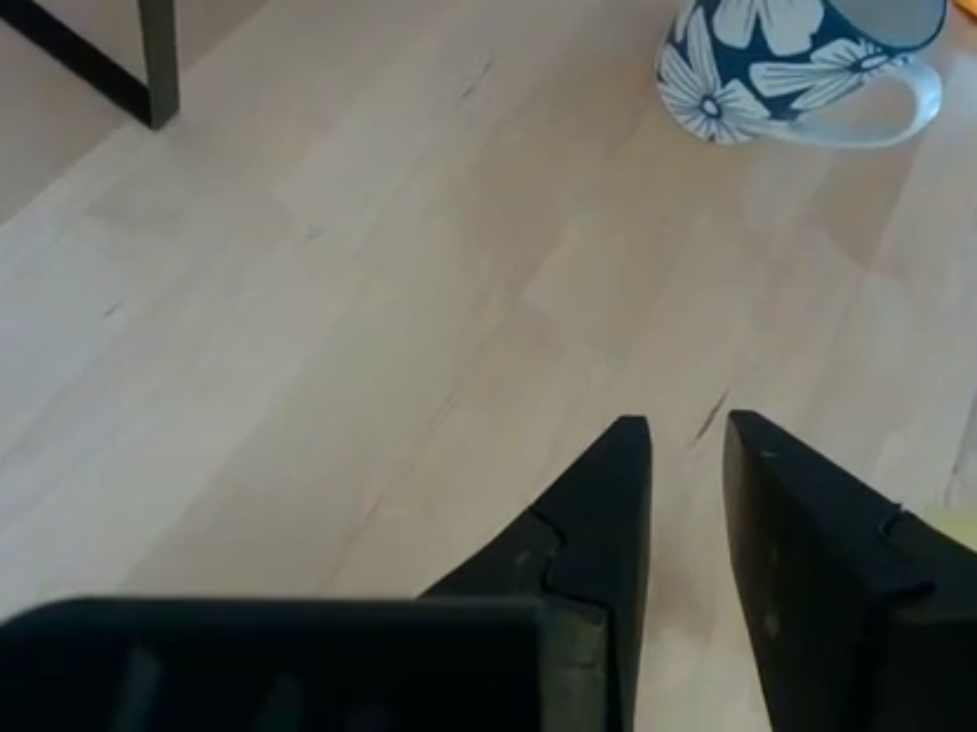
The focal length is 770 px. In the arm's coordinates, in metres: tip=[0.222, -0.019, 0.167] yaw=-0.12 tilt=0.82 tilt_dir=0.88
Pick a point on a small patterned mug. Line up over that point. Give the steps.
Small patterned mug: pixel (815, 10)
Going straight down, the gripper lands at: (373, 513)
Error right in the image ≈ 0.115 m
Error up in the image ≈ 0.173 m
Image right, in the arm's axes = (cos(yaw), sin(yaw)) = (cos(-0.12), sin(-0.12)) = (0.993, -0.120)
Image up, in the arm's axes = (-sin(yaw), cos(yaw)) = (0.120, 0.993)
Move = error right × image right + error up × image up = 0.115 × (0.993, -0.120) + 0.173 × (0.120, 0.993) = (0.135, 0.158) m
Target = tip + move = (0.222, -0.019) + (0.135, 0.158) = (0.357, 0.139) m
Length of the move = √(0.135² + 0.158²) = 0.208 m
Lined up before moving (within 0.02 m)? 0.208 ≥ 0.02, so no
